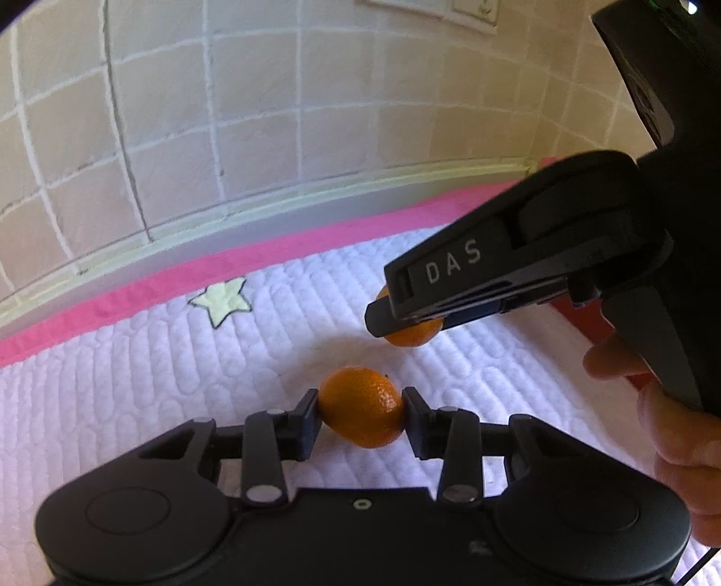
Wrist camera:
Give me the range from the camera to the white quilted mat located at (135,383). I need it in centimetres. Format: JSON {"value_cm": 17.4}
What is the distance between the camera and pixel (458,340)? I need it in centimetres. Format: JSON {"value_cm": 22.0}
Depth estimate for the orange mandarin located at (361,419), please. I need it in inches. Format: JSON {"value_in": 4.9}
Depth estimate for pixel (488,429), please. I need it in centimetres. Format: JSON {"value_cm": 9.4}
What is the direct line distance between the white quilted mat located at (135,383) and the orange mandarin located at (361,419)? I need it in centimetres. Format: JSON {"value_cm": 15.0}
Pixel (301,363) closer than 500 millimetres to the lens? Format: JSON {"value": true}
